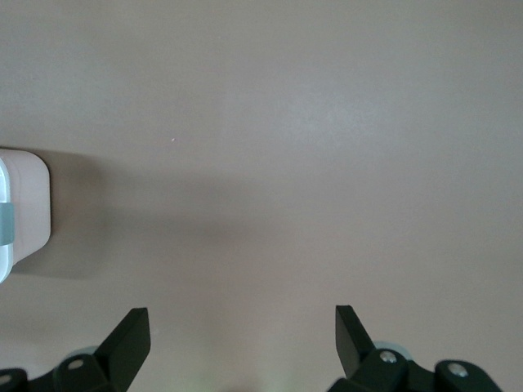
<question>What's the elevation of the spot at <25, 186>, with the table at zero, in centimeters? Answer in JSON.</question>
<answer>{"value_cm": 9.2}</answer>
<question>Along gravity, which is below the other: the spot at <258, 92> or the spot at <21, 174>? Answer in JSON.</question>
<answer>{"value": "spot at <258, 92>"}</answer>
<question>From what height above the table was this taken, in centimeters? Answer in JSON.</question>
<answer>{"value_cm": 59.9}</answer>
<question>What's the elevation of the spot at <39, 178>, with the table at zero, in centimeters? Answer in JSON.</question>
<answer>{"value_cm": 4.4}</answer>
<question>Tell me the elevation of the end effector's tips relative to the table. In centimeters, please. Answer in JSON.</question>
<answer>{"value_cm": 44.8}</answer>
